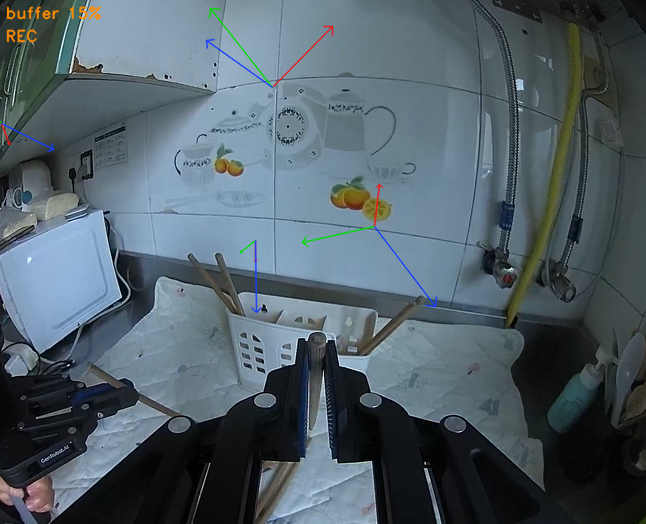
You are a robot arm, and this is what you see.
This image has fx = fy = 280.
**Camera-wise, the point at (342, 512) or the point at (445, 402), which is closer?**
the point at (342, 512)

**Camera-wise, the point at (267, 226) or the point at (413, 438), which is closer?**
the point at (413, 438)

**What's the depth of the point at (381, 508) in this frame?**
~44 mm

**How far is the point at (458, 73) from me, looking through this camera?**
~315 mm

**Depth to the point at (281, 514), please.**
~204 mm

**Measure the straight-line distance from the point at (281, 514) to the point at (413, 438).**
~279 mm

